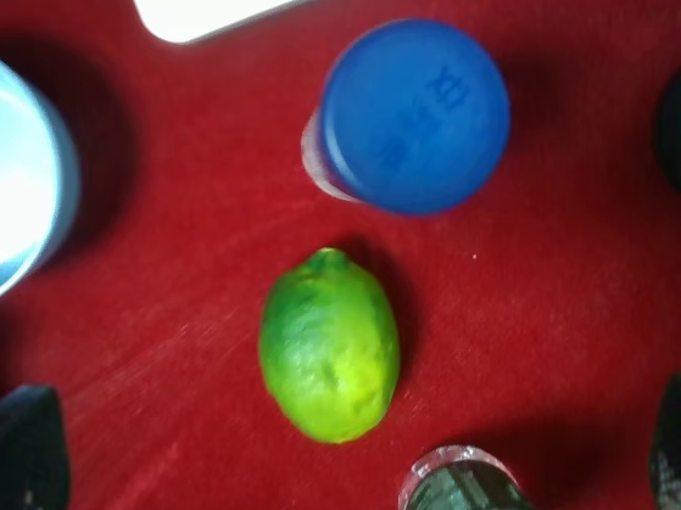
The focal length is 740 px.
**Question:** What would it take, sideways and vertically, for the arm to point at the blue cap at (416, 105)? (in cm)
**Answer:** Right 1.6 cm, up 3.7 cm.

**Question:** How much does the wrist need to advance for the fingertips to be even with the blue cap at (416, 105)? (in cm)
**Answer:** ~8.0 cm.

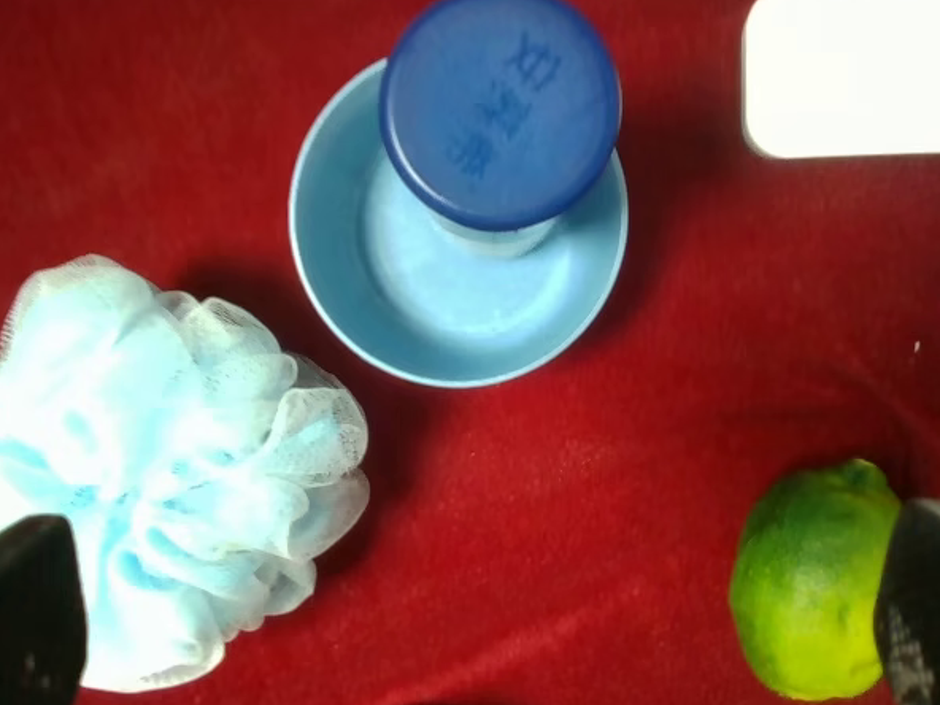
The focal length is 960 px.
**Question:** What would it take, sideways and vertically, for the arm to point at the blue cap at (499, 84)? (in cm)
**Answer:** Right 0.7 cm, up 4.7 cm.

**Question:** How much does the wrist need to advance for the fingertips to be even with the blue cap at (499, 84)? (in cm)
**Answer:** ~9.6 cm.

